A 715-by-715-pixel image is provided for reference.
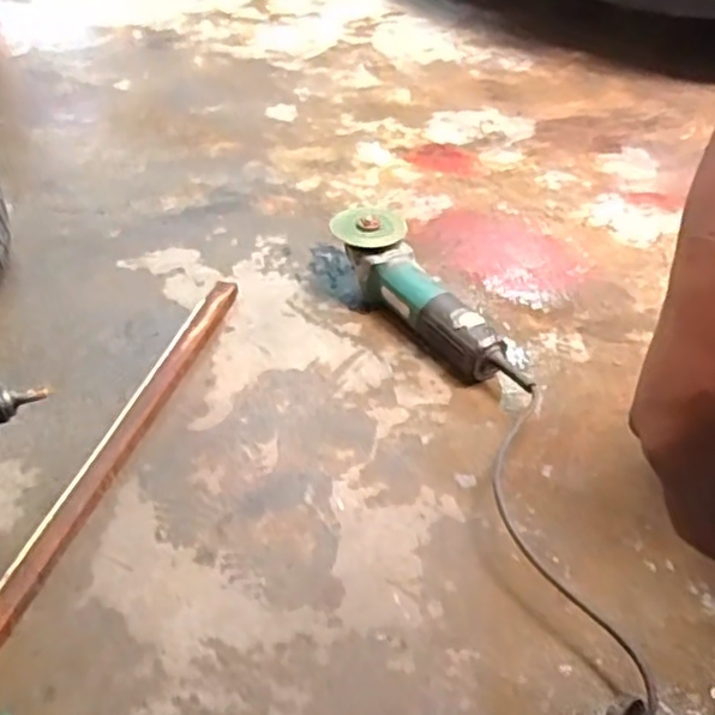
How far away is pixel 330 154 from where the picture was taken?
48.63 inches

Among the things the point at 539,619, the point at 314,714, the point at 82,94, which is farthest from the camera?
the point at 82,94

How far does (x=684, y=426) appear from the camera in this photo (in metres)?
0.324

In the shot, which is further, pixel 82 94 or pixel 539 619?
pixel 82 94

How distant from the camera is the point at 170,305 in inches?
36.21

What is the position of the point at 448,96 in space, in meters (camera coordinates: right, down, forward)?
(0.173, -0.499, 1.431)

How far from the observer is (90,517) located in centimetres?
66.5

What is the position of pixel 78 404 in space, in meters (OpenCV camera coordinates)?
(-0.292, 0.050, 0.784)

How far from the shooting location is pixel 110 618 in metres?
0.590

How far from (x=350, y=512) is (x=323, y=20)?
1452mm

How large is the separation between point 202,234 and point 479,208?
15.81 inches

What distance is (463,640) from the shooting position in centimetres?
57.1

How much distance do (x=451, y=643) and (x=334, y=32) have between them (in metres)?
1.496

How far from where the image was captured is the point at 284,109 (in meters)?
1.369

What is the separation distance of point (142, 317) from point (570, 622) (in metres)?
0.590

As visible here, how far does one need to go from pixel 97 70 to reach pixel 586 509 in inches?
52.15

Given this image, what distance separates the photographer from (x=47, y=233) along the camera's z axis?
104.7 centimetres

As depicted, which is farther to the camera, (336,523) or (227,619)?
(336,523)

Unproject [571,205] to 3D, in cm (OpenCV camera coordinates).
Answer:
(31.4, -22.2, 109.6)

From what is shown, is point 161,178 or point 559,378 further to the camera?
point 161,178

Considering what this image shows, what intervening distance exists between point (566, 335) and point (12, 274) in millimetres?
686

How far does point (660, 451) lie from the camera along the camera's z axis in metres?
0.337

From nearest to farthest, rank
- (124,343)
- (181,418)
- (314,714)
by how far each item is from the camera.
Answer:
(314,714)
(181,418)
(124,343)
